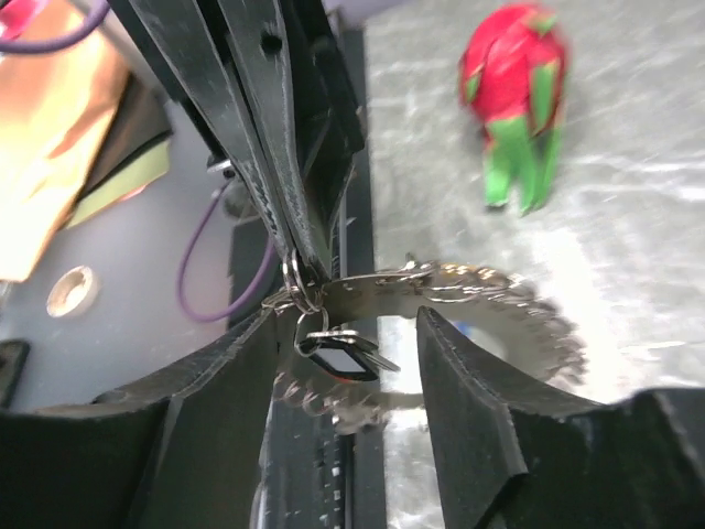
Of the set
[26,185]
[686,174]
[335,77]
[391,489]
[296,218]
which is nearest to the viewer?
[296,218]

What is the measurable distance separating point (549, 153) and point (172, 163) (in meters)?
0.49

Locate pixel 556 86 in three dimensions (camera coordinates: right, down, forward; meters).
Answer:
(0.161, -0.144, 0.353)

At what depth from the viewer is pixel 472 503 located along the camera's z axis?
2.97 inches

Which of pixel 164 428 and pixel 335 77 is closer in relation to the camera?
pixel 164 428

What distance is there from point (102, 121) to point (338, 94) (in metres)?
0.67

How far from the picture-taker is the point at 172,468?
6.7 centimetres

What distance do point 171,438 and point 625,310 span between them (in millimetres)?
329

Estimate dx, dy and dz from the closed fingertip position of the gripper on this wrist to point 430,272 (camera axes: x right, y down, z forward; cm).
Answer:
(3.0, -1.5, 0.2)

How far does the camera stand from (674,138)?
35.7 cm

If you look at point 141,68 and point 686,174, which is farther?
point 141,68

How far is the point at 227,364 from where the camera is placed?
0.310 feet

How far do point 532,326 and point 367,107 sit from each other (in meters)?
0.41

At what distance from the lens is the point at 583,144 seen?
0.39m

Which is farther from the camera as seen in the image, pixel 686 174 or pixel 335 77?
pixel 686 174

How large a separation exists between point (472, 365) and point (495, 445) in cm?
3.2

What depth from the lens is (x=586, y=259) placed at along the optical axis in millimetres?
338

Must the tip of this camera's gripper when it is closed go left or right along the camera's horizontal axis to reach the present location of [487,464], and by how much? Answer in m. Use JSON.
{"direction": "right", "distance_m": 0.025}

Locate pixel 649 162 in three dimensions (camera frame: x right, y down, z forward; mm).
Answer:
(240, -83, 356)

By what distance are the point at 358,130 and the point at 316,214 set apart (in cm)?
6.2

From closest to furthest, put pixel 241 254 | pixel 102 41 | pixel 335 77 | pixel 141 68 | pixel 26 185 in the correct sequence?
pixel 335 77, pixel 241 254, pixel 26 185, pixel 141 68, pixel 102 41

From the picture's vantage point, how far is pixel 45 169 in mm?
633

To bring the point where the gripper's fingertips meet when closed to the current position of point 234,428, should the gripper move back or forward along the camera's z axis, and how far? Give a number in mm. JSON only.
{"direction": "back", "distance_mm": 51}

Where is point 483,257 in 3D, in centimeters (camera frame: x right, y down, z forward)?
(10.5, -0.4, 37.1)

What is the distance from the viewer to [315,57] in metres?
0.17

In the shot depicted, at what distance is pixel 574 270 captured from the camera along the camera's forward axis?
0.34 m

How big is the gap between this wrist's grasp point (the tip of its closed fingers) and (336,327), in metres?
0.01
